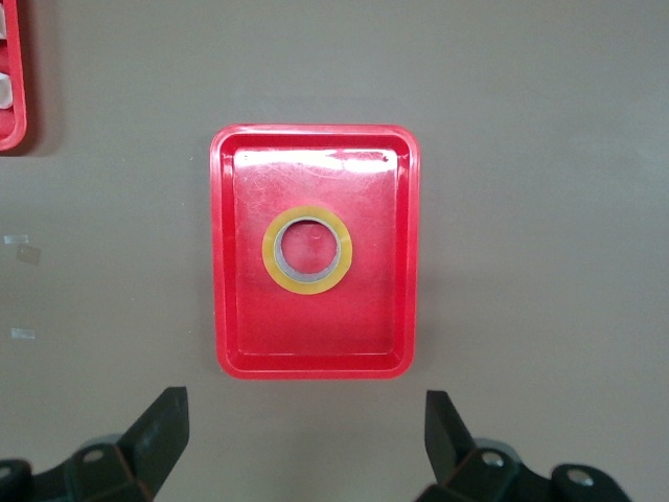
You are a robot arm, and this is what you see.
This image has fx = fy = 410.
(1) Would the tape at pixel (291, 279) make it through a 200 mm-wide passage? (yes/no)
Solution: Yes
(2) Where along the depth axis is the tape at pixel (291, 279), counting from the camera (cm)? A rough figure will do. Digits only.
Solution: 50
